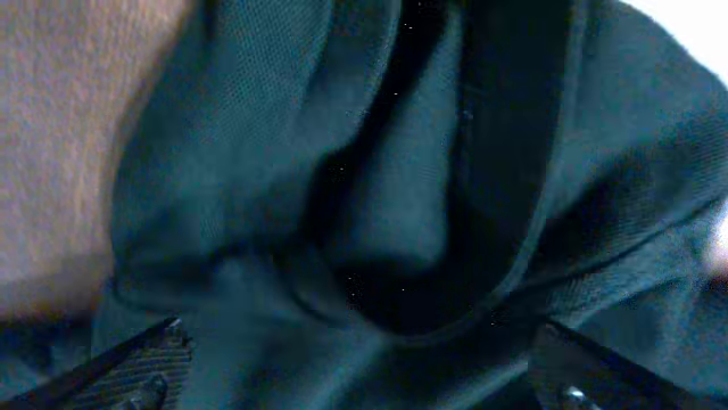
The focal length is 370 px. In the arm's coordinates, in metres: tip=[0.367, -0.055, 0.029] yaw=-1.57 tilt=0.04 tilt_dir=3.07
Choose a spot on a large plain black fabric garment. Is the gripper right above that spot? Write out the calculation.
Large plain black fabric garment: pixel (423, 172)
Going straight down, the gripper lands at: (361, 261)
Offset right in the picture: about 0.019 m
Offset up in the picture: about 0.032 m
Picture right, in the arm's axes = (cos(yaw), sin(yaw)) = (cos(-1.57), sin(-1.57)) = (0.001, -1.000)
Picture up, in the arm's axes = (-sin(yaw), cos(yaw)) = (1.000, 0.001)
Move = offset right * picture right + offset up * picture up = 0.019 * (0.001, -1.000) + 0.032 * (1.000, 0.001) = (0.032, -0.019) m
Goal = tip + move = (0.367, -0.055) + (0.032, -0.019) = (0.399, -0.074) m
Length of the move = sqrt(0.032^2 + (-0.019)^2) = 0.037 m
Lined up (within 0.02 m)? 0.037 >= 0.02, so no
